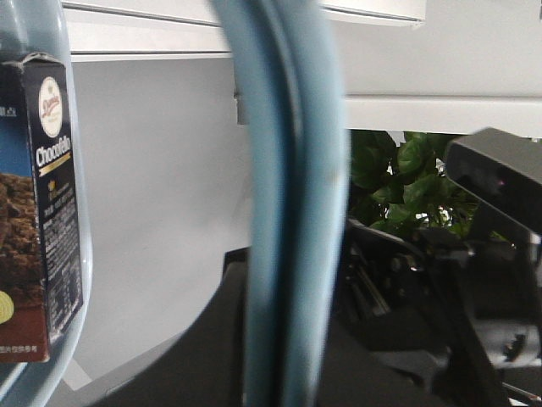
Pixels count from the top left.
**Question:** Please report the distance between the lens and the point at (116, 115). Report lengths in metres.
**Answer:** 1.013

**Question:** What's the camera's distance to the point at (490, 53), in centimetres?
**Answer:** 100.8

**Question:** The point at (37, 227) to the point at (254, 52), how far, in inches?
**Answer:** 5.5

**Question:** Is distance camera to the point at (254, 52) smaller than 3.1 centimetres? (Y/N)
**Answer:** N.

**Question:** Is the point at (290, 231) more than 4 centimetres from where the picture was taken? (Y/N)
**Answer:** Y.

